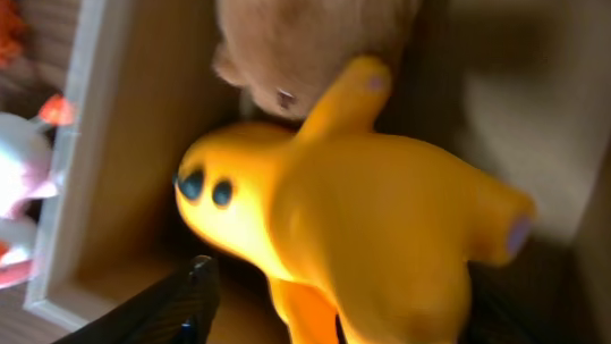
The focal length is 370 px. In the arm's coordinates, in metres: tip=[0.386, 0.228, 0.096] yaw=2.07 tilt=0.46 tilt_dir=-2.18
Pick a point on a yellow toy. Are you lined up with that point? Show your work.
Yellow toy: pixel (339, 202)
Spot straight below the gripper: (331, 289)
Gap right in the image: about 0.002 m
Gap up in the image: about 0.023 m
Image right, in the arm's axes = (cos(yaw), sin(yaw)) = (cos(2.07), sin(2.07)) = (-0.479, 0.878)
Image up, in the arm's axes = (-sin(yaw), cos(yaw)) = (-0.878, -0.479)
Move = gap right * image right + gap up * image up = 0.002 * (-0.479, 0.878) + 0.023 * (-0.878, -0.479) = (-0.021, -0.009) m
Goal = tip + move = (0.386, 0.228) + (-0.021, -0.009) = (0.365, 0.219) m
Length of the move = sqrt((-0.021)^2 + (-0.009)^2) = 0.023 m
Lined up (within 0.02 m)? 0.023 >= 0.02, so no
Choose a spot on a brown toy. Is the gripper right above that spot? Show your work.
Brown toy: pixel (319, 7)
Spot straight below the gripper: (331, 289)
Gap right in the image: about -0.010 m
Gap up in the image: about 0.083 m
Image right, in the arm's axes = (cos(yaw), sin(yaw)) = (cos(2.07), sin(2.07)) = (-0.479, 0.878)
Image up, in the arm's axes = (-sin(yaw), cos(yaw)) = (-0.878, -0.479)
Move = gap right * image right + gap up * image up = -0.010 * (-0.479, 0.878) + 0.083 * (-0.878, -0.479) = (-0.068, -0.049) m
Goal = tip + move = (0.386, 0.228) + (-0.068, -0.049) = (0.318, 0.179) m
Length of the move = sqrt((-0.068)^2 + (-0.049)^2) = 0.084 m
Lined up (within 0.02 m)? 0.084 >= 0.02, so no
